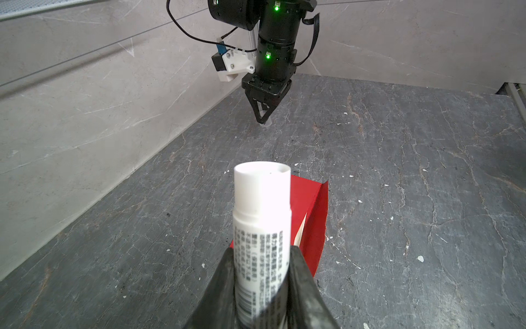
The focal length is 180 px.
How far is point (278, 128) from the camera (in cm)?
47.6
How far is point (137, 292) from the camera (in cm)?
26.5
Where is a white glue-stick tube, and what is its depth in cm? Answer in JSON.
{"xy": [262, 214], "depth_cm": 6.8}
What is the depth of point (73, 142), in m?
0.362
